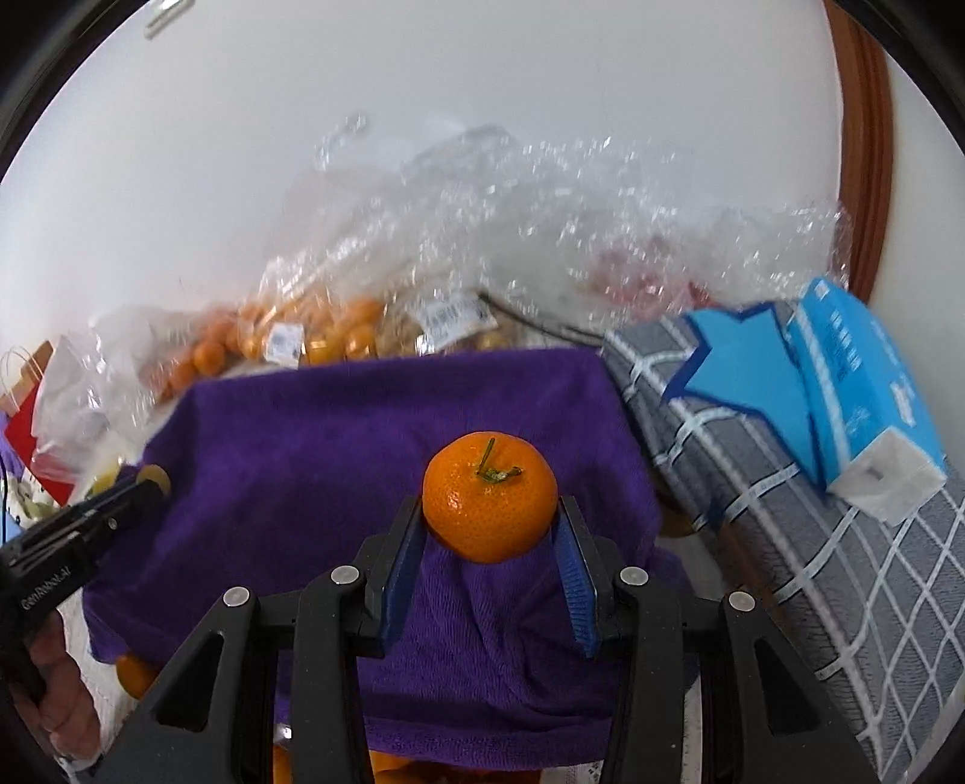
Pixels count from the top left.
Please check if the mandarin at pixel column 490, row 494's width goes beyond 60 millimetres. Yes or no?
no
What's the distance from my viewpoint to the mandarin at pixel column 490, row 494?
The camera is 100 millimetres from the mandarin at pixel column 490, row 494.
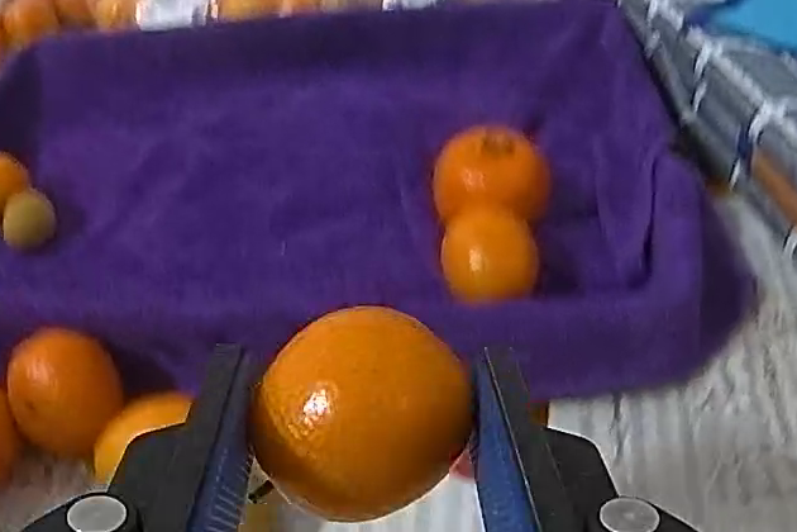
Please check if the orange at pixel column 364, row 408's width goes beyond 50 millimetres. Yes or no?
no
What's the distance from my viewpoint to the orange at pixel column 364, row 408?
The camera is 102 millimetres from the orange at pixel column 364, row 408.
